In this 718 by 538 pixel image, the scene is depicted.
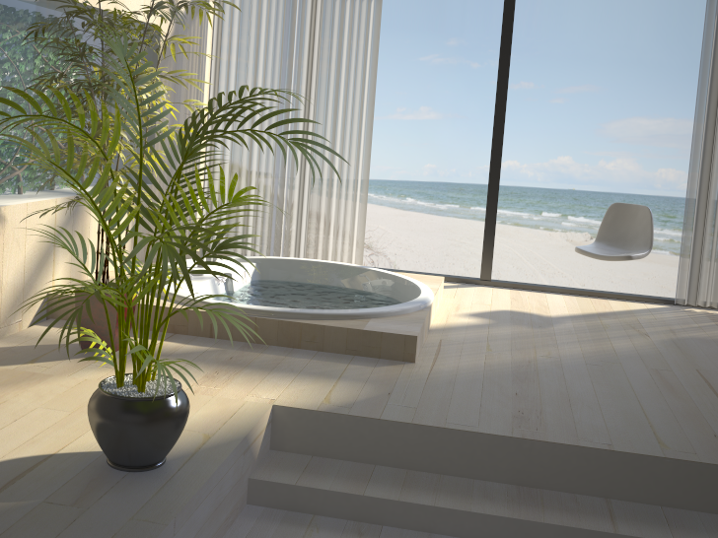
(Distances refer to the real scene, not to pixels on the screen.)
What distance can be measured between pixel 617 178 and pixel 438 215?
3278 mm

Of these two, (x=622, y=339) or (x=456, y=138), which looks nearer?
(x=622, y=339)

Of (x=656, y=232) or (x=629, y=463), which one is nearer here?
(x=629, y=463)

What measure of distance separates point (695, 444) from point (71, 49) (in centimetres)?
293

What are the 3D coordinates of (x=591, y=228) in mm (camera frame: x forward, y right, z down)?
(15889, 4206, -749)

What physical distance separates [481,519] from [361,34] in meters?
3.81

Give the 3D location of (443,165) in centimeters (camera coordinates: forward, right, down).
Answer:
(1612, 156, -193)

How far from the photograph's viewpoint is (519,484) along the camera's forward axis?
3.18 m

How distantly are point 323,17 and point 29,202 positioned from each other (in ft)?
8.79

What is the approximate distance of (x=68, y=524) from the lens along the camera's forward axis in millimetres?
2266

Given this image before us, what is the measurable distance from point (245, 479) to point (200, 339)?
122cm

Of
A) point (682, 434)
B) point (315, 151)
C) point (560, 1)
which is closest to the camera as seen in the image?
point (315, 151)

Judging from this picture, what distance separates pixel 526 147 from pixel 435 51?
242 cm

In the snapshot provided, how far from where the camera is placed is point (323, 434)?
3274 millimetres

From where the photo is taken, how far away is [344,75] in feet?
19.6

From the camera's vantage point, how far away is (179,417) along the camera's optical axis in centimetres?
260

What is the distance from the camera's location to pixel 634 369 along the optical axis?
4.19 meters

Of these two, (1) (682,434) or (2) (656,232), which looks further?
(2) (656,232)

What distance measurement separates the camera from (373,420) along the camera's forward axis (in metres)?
3.23

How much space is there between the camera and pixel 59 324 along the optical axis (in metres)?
4.19

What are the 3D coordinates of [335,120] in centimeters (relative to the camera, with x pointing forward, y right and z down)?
(597, -16, -103)

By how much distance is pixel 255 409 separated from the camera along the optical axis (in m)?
3.23

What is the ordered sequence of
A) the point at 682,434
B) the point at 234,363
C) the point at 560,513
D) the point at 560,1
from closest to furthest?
the point at 560,513, the point at 682,434, the point at 234,363, the point at 560,1
